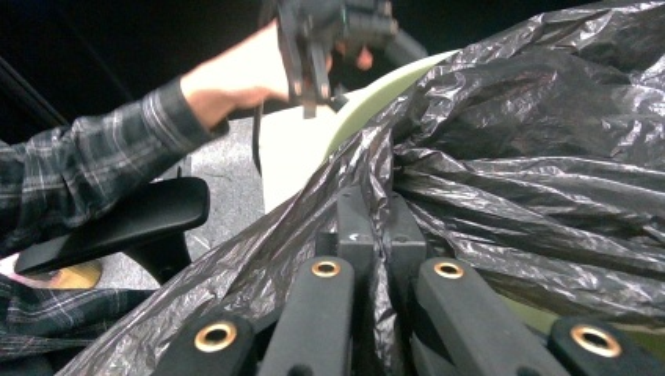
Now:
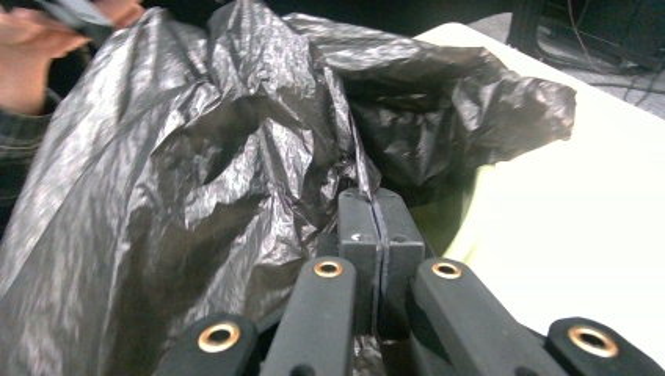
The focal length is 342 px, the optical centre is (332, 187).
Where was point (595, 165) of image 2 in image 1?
out of view
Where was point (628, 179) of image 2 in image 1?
out of view
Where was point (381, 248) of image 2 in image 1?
moved
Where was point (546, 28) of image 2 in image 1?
out of view
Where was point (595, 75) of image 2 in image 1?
out of view
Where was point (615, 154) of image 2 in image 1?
out of view
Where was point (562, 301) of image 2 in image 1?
out of view
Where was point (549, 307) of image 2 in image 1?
out of view
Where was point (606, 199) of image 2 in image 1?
out of view
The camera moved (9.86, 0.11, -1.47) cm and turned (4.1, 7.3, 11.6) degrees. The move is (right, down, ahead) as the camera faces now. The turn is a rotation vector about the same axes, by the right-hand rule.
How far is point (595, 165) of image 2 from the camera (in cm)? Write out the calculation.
Match in image 1: out of view, so can't triangulate
Depth by eye ≈ 37.0 cm
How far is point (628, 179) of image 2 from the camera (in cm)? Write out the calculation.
Match in image 1: out of view, so can't triangulate
Depth by eye ≈ 35.1 cm
